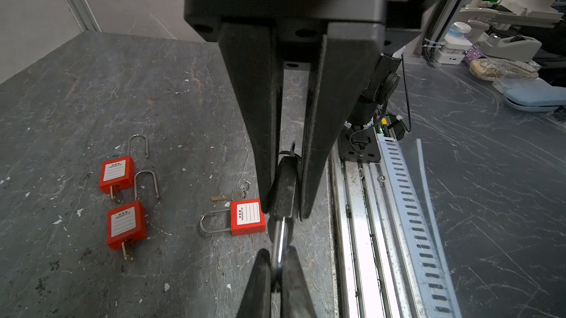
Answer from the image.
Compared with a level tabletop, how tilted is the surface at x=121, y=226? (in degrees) 1
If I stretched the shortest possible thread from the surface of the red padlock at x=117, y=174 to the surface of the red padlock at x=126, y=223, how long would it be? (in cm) 2.2
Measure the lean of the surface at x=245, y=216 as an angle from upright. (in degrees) 88
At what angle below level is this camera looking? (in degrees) 52
